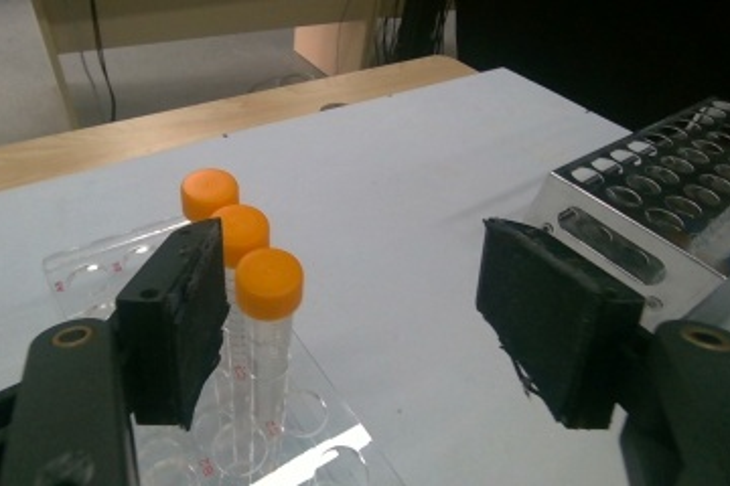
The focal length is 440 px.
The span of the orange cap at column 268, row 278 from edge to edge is 0.7 inches.
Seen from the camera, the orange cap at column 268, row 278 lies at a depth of 5.1 inches.
